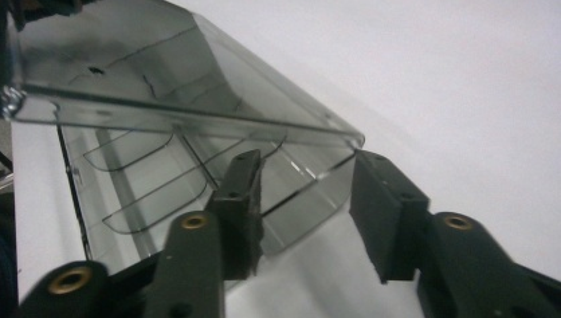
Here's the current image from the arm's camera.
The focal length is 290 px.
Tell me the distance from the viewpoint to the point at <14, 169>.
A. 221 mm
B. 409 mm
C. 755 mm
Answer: A. 221 mm
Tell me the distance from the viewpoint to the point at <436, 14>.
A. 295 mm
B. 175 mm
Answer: A. 295 mm
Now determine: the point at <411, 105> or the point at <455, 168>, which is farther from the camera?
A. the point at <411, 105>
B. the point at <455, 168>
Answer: A. the point at <411, 105>
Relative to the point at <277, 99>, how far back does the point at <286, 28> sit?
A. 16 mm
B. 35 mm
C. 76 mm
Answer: C. 76 mm
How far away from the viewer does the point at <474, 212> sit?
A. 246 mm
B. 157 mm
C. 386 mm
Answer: B. 157 mm
